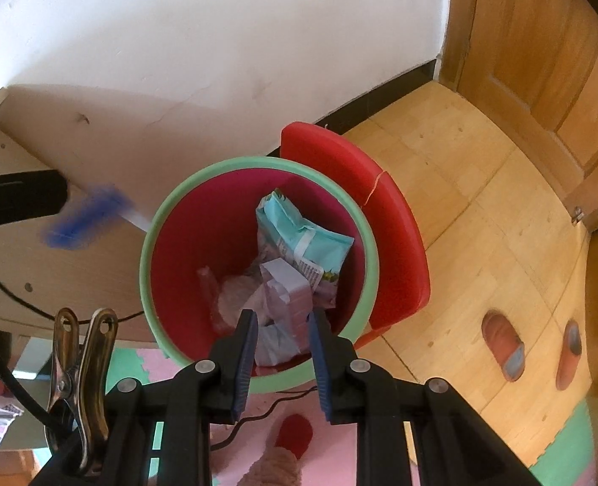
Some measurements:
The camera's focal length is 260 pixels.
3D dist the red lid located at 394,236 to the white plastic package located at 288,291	13 cm.
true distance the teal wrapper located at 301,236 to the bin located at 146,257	18 cm.
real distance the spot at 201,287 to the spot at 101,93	41 cm.
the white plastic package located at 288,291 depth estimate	30 cm.
